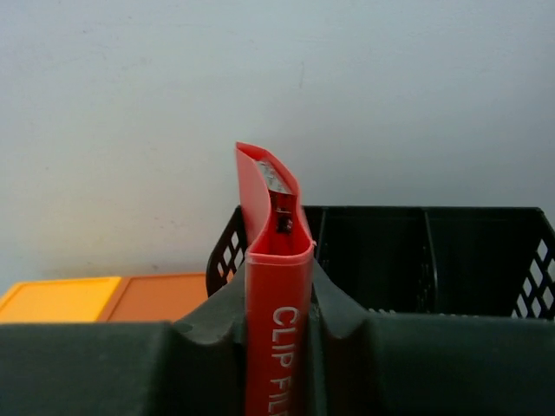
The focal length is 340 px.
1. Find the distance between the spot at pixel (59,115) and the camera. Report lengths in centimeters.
35.3
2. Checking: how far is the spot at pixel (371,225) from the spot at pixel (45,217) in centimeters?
41.2
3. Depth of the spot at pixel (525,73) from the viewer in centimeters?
28.4
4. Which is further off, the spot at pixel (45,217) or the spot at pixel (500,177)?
spot at pixel (45,217)
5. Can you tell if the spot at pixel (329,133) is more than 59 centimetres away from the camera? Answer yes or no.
No
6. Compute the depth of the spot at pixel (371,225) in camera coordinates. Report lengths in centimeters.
29.5
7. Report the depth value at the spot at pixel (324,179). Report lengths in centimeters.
36.2
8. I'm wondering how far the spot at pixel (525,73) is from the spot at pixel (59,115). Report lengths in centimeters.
44.3
